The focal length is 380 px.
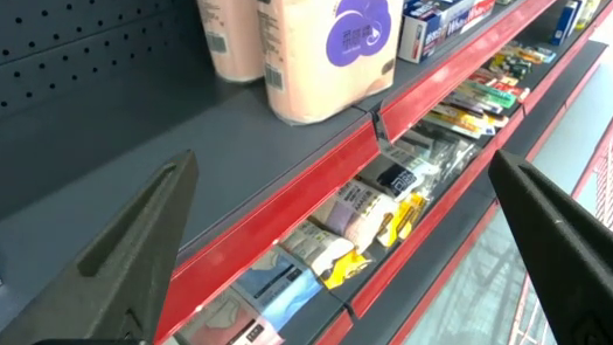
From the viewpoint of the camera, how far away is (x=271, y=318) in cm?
65.6

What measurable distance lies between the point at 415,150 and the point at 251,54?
0.598m

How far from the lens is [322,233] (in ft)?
2.564

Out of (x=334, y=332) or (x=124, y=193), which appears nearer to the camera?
(x=124, y=193)

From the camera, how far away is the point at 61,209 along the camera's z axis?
13.27 inches

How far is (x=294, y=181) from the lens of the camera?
0.346 metres

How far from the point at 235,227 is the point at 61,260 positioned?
0.133 meters

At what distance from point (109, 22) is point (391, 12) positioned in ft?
1.124

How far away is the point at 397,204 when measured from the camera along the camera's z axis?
0.783 metres

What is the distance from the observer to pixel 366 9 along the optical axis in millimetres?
353

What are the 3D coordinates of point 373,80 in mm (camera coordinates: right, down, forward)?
(72, -98, 412)

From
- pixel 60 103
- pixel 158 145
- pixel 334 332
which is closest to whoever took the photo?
pixel 158 145

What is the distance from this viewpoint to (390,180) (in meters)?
0.800

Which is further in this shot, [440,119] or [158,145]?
[440,119]

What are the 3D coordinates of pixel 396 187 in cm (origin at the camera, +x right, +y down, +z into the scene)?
(18.6, 3.2, 78.9)

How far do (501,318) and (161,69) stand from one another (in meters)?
1.231

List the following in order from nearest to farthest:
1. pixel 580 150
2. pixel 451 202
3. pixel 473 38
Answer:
pixel 473 38, pixel 451 202, pixel 580 150

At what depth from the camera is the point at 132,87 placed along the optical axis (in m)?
0.482

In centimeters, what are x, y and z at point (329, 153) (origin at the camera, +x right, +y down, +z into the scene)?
(2.3, -1.7, 37.2)

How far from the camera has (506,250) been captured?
137.0 cm

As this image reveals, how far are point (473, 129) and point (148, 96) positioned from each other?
880 mm

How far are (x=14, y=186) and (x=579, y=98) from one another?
2467mm

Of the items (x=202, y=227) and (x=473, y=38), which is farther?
(x=473, y=38)
